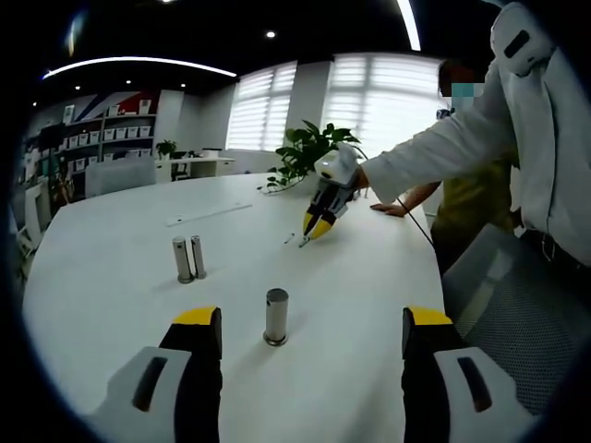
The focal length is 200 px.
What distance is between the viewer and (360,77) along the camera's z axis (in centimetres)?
209.0

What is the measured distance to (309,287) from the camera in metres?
0.276

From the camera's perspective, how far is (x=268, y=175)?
136.3cm

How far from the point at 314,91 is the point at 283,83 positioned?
2.575 feet

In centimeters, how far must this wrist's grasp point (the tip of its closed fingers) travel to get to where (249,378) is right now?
9.7

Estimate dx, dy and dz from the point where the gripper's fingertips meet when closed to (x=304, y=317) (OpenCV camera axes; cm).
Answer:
(-1.0, 5.3, 10.1)

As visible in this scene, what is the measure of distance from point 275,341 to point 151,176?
1044 mm

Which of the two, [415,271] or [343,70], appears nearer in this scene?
[415,271]

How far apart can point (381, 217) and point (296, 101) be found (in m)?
2.772

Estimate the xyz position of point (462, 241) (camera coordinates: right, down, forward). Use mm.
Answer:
(582, 63, 577)

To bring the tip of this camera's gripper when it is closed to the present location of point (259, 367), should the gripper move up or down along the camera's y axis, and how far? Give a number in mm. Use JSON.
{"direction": "down", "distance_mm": 74}

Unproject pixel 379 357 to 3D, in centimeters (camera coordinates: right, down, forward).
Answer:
(7.5, 14.3, 16.5)

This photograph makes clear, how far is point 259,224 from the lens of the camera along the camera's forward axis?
47.6 cm

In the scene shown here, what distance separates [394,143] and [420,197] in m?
1.734

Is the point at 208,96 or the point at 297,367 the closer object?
the point at 297,367

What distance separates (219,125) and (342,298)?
4777 millimetres

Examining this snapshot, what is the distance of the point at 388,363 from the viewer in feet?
0.516

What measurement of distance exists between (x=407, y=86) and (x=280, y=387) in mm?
2886

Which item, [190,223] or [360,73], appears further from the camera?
[360,73]

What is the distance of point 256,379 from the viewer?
0.420ft

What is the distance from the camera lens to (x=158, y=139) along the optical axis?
11.080ft

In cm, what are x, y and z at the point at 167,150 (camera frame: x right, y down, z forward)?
(-220.7, -115.3, 228.6)

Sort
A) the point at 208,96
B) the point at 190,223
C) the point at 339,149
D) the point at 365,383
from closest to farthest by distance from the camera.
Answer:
the point at 365,383 → the point at 339,149 → the point at 190,223 → the point at 208,96

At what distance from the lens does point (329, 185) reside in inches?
16.03

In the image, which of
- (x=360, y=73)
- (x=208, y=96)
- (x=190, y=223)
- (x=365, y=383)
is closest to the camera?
(x=365, y=383)

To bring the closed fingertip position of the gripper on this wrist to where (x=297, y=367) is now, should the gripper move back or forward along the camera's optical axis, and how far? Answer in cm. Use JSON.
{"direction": "forward", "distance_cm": 3.4}

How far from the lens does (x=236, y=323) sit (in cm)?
18.8
